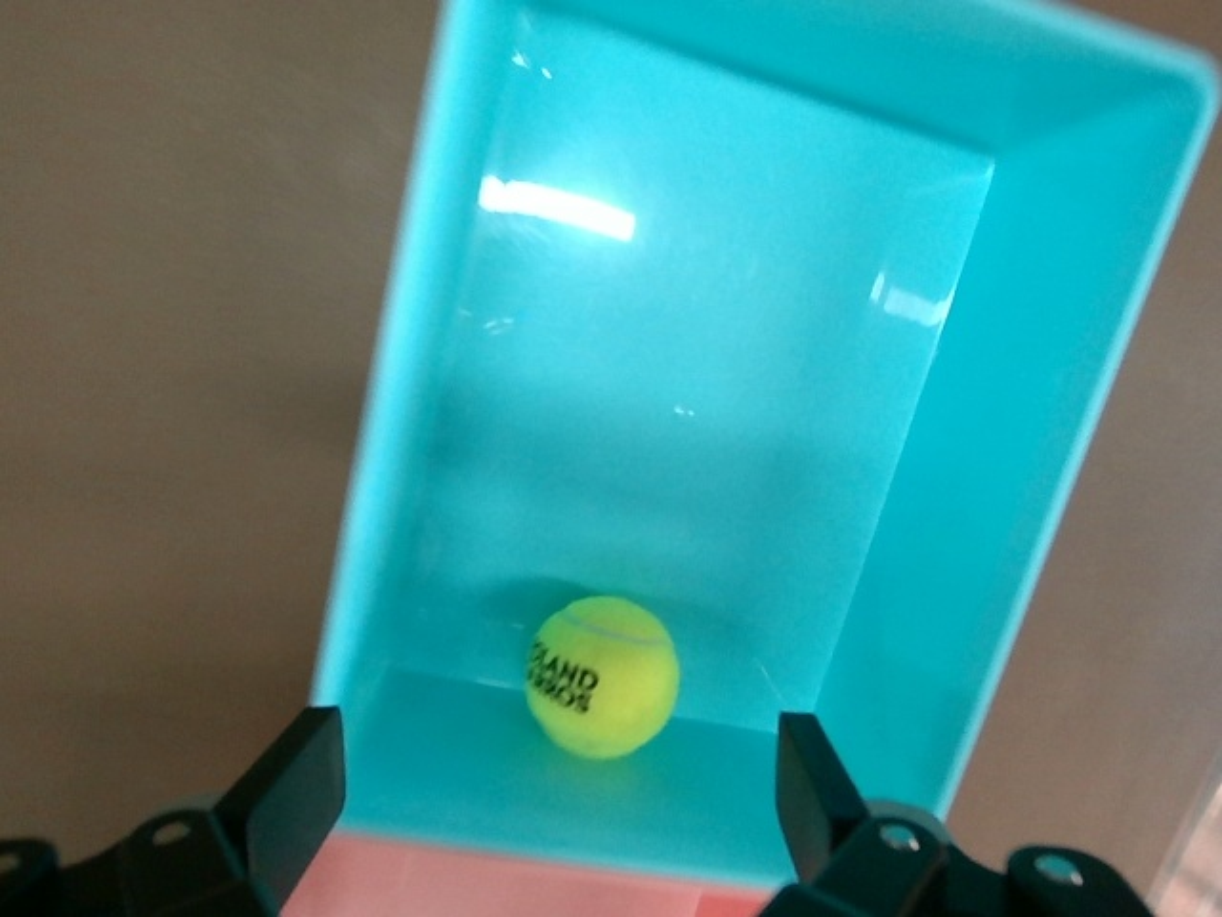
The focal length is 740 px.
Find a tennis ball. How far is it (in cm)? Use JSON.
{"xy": [604, 663], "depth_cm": 31.0}
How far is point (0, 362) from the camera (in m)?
0.29
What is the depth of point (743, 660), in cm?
37.1
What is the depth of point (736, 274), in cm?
32.7
